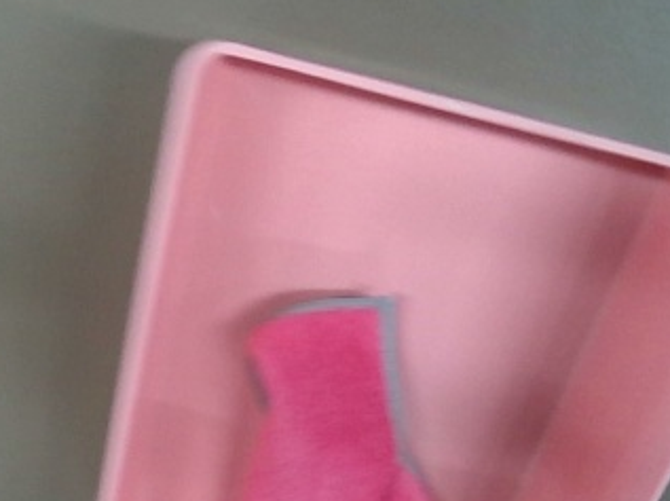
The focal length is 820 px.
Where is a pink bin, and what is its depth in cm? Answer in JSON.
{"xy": [584, 277], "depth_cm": 42.2}
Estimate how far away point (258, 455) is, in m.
0.442
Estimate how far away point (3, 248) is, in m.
0.422
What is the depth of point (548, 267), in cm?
41.9
